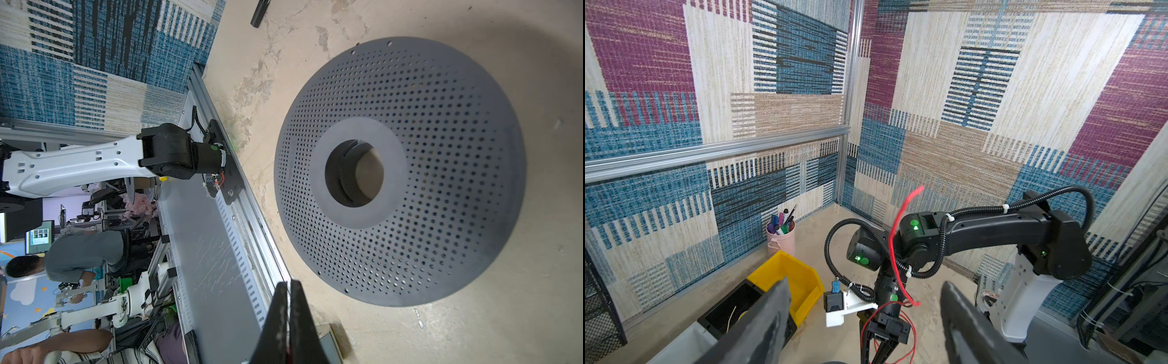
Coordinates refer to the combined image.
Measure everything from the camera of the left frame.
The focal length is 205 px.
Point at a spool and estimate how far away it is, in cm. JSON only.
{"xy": [442, 126], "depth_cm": 13.1}
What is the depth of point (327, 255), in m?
0.192
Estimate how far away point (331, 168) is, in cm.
20.2
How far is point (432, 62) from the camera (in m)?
0.134
